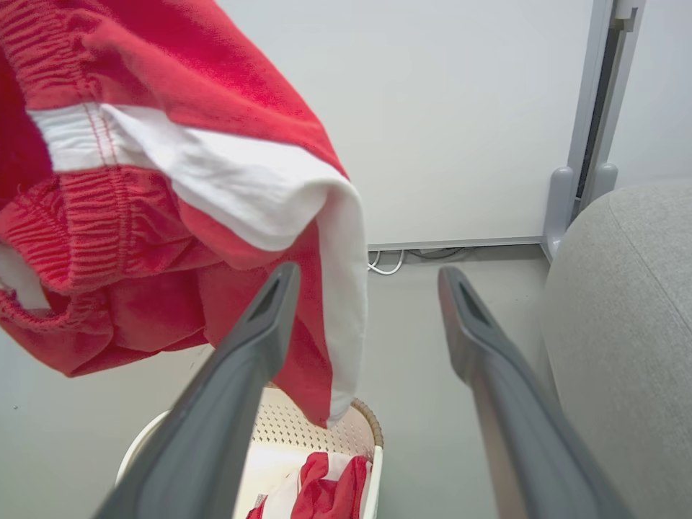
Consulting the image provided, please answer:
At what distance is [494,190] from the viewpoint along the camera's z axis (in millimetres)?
708

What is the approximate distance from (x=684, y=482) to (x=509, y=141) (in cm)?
58.5

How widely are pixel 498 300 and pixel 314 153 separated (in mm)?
726

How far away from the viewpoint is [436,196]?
0.74m

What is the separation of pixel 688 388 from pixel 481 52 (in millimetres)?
558

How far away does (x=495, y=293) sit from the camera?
2.482ft

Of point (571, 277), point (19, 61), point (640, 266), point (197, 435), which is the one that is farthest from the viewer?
point (571, 277)

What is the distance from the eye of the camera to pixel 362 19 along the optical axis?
0.57 meters

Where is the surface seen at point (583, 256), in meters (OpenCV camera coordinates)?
(0.269, -0.004, 0.378)

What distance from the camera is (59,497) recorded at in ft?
1.91

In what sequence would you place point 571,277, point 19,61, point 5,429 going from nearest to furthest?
point 19,61 < point 571,277 < point 5,429

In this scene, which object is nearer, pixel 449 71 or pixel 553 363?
pixel 553 363

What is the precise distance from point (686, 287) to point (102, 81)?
0.38 m

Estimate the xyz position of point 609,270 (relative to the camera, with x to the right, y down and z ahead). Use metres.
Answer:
(0.261, 0.011, 0.327)

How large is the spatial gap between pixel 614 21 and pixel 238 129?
0.69 meters

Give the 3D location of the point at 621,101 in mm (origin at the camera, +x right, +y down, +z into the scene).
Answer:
(478, -276, 563)

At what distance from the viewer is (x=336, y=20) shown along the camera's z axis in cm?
57.8

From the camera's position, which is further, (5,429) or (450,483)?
(5,429)

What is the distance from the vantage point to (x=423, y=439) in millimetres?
540

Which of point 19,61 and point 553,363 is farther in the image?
point 553,363

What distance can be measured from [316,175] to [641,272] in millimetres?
337

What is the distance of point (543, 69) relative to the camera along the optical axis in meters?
0.56

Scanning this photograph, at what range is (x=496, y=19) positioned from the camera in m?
0.53
